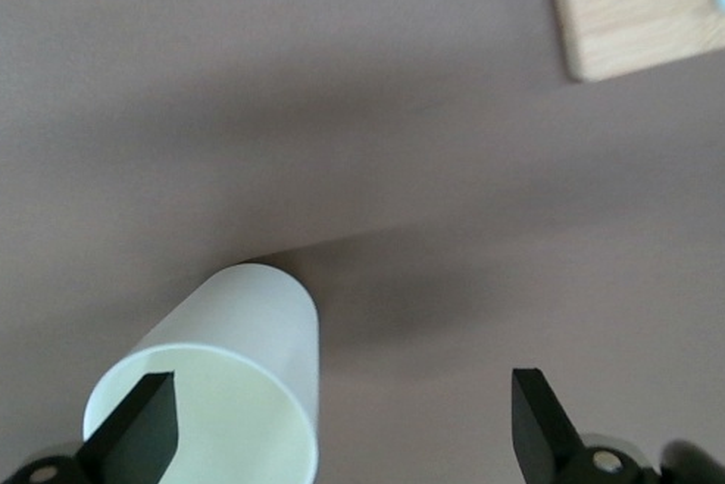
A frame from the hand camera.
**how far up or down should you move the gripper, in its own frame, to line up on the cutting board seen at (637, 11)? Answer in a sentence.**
For the arm to point straight at the cutting board seen at (637, 11), its up/down shift in the end effector's frame is 112 mm up.

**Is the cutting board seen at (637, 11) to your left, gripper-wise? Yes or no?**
no

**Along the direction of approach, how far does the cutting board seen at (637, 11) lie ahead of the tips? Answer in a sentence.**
To be level with the cutting board seen at (637, 11), the gripper must still advance 54 mm.

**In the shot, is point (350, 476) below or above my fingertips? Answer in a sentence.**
In the shot, point (350, 476) is below the fingertips.

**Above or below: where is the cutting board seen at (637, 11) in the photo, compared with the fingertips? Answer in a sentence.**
In the photo, the cutting board seen at (637, 11) is above the fingertips.

